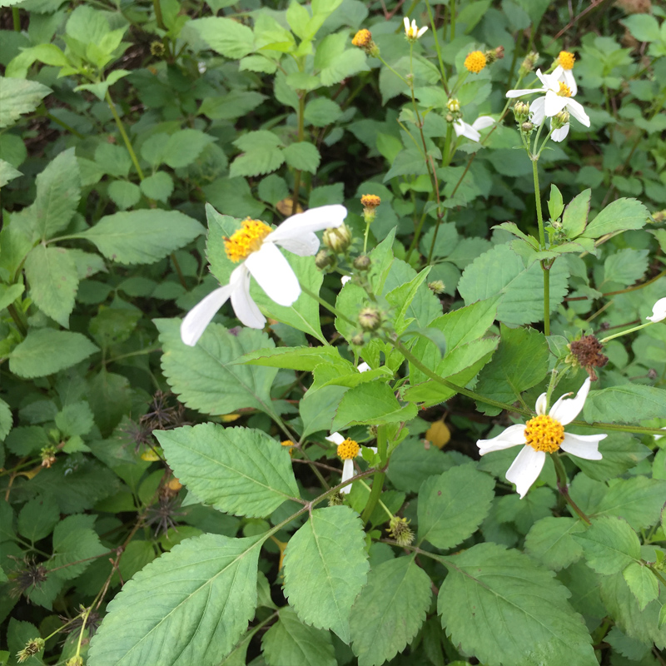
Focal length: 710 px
the white flower at (262, 267) distance to camera:
4.8 in
depth to the yellow disc floret at (246, 240):
5.1 in
farther item, the white petal at (309, 222) vs the green leaf at (231, 468):
The green leaf
range the spot at (607, 549) to the white flower at (262, 267):
3.6 in
measured depth of the green stem at (124, 136):
9.2 in
